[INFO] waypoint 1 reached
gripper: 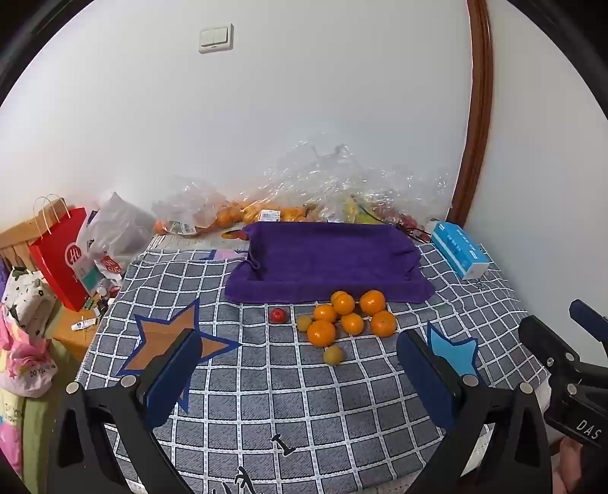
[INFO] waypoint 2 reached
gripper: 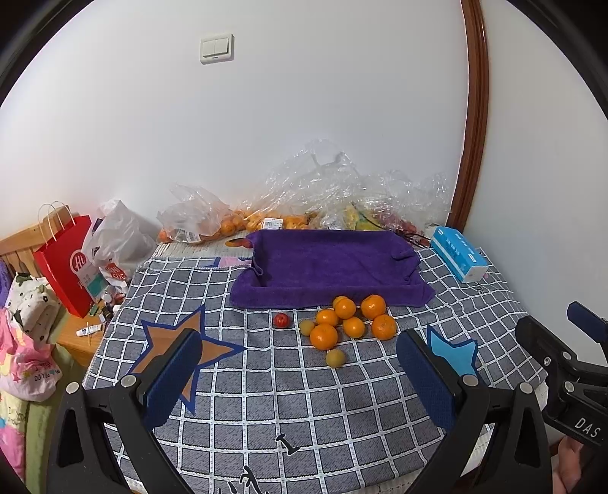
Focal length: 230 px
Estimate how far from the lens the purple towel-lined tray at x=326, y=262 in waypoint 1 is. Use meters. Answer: 0.476
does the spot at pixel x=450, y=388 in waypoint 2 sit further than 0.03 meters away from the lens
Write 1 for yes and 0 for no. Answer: 1
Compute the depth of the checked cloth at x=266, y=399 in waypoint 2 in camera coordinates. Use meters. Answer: 0.260
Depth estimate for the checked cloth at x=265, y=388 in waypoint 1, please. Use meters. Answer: 0.264
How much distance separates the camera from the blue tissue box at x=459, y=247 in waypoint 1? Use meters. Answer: 0.449
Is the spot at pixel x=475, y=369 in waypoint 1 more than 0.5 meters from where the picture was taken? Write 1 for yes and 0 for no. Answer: 0
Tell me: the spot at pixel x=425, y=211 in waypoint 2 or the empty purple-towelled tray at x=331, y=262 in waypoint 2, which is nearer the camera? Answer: empty purple-towelled tray at x=331, y=262 in waypoint 2
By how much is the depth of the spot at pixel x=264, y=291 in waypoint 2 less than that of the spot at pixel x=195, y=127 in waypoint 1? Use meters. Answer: 0.105
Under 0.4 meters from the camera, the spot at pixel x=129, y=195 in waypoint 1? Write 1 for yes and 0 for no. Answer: 0
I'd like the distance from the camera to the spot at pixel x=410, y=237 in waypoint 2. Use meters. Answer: 0.579
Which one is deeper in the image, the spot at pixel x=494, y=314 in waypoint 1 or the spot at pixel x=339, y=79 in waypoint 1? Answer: spot at pixel x=339, y=79 in waypoint 1
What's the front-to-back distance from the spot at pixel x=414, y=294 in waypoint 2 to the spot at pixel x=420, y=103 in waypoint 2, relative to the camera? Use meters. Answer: 0.103
